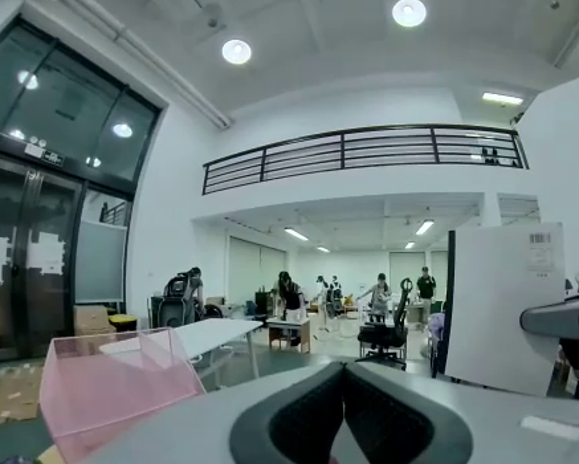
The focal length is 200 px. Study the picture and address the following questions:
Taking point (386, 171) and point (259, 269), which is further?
point (259, 269)

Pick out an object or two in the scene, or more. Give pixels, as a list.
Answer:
- small barcode sticker (541,239)

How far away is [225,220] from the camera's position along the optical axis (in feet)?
16.60

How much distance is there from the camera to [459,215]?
3147 millimetres

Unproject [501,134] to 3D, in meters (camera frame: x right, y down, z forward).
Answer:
(3.448, -1.923, 2.116)

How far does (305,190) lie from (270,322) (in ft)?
7.23

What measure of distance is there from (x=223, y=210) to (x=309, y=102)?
9.146ft

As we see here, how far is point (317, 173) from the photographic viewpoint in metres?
3.19

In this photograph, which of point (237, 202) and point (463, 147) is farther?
point (237, 202)

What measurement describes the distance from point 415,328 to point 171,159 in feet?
21.41

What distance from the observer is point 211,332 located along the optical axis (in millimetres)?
1375

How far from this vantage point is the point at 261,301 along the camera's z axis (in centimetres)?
563.0

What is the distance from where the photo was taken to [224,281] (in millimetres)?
4937

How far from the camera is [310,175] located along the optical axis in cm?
323.6

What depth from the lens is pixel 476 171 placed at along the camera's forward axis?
207.7 centimetres

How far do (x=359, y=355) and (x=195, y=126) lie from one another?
18.534ft

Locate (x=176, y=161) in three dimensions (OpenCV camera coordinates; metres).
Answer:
(-2.343, -1.483, 4.016)

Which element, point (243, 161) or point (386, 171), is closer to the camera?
point (386, 171)
